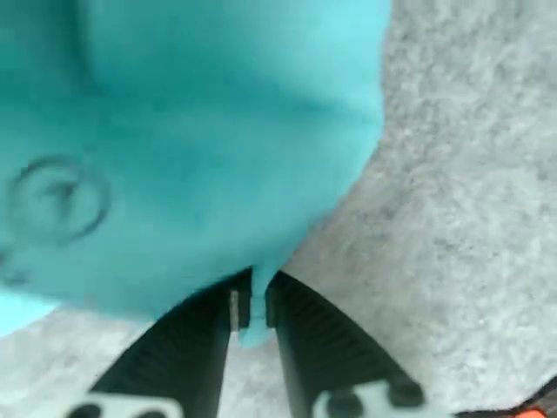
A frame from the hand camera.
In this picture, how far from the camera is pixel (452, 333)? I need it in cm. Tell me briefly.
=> The depth of pixel (452, 333) is 16.6 centimeters.
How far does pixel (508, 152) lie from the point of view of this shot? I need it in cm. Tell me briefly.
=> The camera is separated from pixel (508, 152) by 10.9 centimeters.
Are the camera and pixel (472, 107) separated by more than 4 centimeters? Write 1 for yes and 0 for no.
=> 1
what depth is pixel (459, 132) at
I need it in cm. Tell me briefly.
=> Pixel (459, 132) lies at roughly 10.3 centimeters from the camera.
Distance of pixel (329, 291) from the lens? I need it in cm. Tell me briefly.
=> Seen from the camera, pixel (329, 291) lies at a depth of 14.5 centimeters.
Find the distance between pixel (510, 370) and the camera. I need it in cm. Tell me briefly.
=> The range from the camera to pixel (510, 370) is 18.1 centimeters.
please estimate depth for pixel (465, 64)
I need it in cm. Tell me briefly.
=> From the viewpoint of this photo, pixel (465, 64) is 9.1 centimeters away.
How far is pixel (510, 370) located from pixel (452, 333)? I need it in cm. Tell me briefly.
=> As the crow flies, pixel (510, 370) to pixel (452, 333) is 4.4 centimeters.
